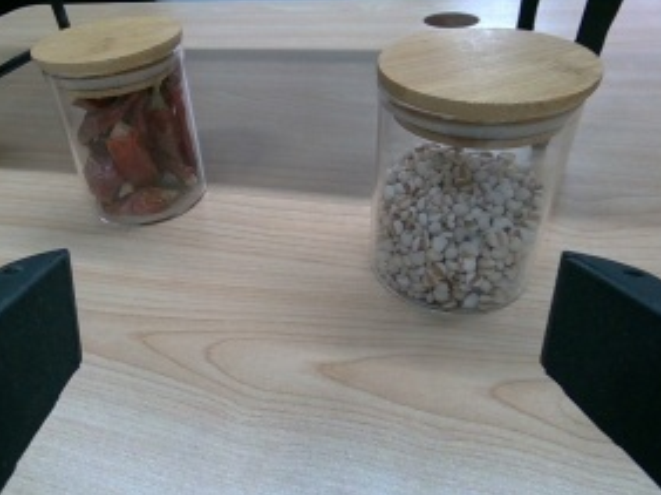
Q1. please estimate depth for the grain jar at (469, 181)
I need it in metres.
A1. 0.17 metres

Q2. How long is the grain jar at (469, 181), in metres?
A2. 0.11 metres

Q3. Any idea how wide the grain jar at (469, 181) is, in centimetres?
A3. 6 centimetres

